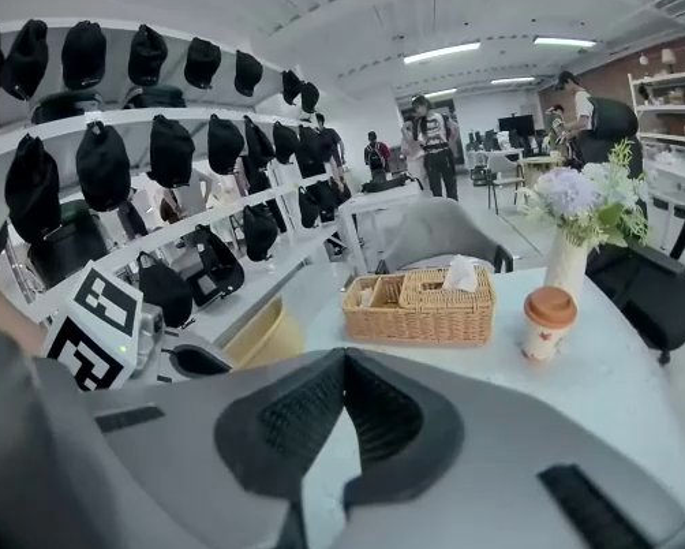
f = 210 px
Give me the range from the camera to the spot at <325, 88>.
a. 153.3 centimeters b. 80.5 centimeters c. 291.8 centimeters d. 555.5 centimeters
c
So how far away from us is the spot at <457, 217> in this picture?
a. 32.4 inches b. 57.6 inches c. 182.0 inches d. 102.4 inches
a
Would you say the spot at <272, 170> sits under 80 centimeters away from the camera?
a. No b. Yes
a
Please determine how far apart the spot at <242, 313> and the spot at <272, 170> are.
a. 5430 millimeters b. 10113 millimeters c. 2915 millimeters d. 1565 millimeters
d
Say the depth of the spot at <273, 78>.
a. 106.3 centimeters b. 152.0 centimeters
a
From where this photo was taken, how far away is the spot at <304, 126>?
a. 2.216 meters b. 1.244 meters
b
